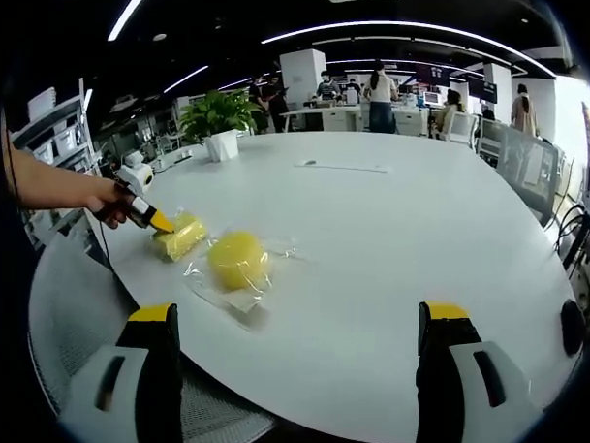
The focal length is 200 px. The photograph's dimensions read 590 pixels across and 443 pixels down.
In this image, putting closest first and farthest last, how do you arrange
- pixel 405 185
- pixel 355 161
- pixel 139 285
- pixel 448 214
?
pixel 139 285, pixel 448 214, pixel 405 185, pixel 355 161

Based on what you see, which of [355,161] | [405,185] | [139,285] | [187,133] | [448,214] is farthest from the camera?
[187,133]

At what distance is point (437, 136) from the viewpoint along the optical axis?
1989 mm

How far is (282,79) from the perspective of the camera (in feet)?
15.353

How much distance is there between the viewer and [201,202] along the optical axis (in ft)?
1.698

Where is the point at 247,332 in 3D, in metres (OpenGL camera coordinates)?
(-0.051, -0.119, -0.193)

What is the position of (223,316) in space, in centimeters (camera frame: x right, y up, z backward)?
(-8.4, -11.2, -21.2)

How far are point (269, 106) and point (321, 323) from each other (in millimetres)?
4144

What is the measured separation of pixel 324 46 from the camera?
3.913 m

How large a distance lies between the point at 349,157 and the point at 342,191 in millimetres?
262

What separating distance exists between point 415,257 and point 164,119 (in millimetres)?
6888

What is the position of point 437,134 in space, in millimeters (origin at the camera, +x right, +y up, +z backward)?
(1847, 1123, -2003)

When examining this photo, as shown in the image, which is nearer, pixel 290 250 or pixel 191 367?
pixel 191 367

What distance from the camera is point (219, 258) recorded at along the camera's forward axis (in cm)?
25.1

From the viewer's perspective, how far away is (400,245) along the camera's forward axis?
281 mm

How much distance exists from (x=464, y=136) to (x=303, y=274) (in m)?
2.619

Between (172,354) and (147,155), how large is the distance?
659.4 centimetres

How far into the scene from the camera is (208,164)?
2.823ft

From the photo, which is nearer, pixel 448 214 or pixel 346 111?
pixel 448 214

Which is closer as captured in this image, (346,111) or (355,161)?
(355,161)

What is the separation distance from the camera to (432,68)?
6.091 feet

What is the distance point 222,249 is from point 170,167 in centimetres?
104.1

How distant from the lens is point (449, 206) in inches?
13.90
